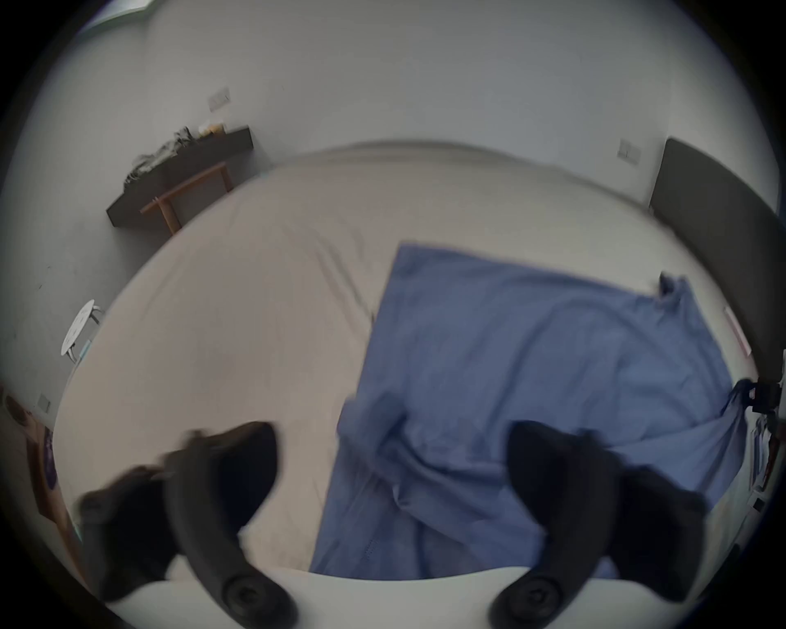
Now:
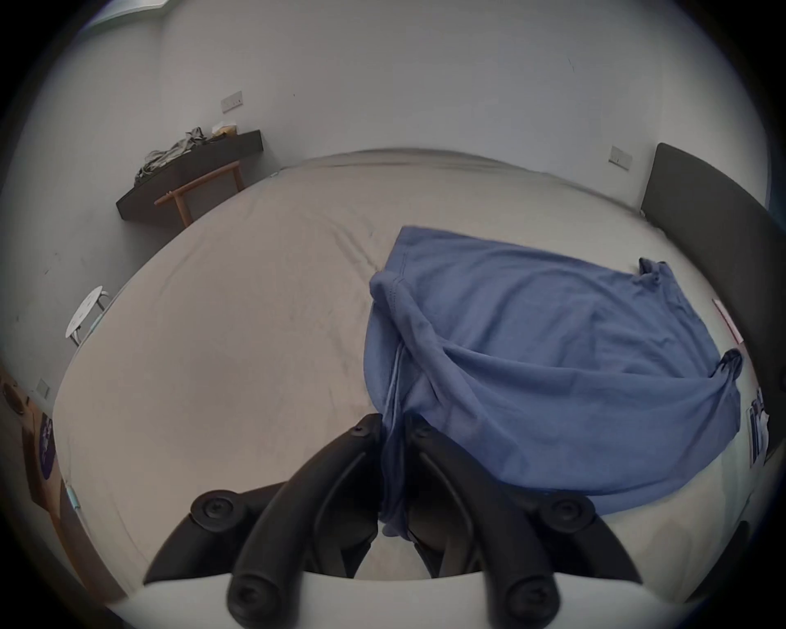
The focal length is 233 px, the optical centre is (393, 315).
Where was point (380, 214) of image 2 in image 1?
[373, 227]
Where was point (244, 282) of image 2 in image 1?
[220, 321]
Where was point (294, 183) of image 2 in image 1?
[281, 185]
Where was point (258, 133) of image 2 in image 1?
[247, 130]
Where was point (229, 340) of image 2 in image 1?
[207, 399]
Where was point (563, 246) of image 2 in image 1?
[580, 262]
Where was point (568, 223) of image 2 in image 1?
[582, 230]
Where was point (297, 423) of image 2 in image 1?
[284, 506]
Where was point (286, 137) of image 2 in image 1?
[276, 133]
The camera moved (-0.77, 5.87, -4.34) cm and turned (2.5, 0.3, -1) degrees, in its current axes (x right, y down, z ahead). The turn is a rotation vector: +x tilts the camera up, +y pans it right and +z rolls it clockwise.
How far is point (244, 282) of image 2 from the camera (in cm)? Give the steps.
Same point in image 1: (220, 321)
Lens distortion: too large to triangulate
Estimated depth ≈ 27.3 cm
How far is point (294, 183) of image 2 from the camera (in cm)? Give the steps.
Same point in image 1: (281, 185)
Lens distortion: too large to triangulate
Estimated depth ≈ 62.9 cm
